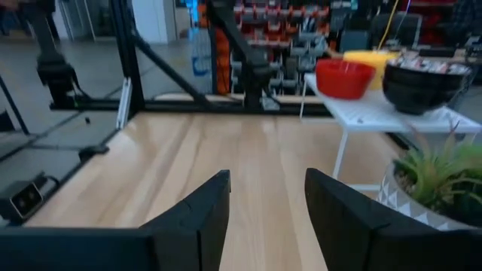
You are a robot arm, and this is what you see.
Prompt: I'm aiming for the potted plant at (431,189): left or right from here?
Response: right

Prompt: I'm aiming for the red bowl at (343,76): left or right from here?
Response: right

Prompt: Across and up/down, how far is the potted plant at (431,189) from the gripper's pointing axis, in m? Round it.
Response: 0.18 meters right, 0.08 meters down

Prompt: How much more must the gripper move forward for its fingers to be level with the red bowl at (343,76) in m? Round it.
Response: 0.39 meters

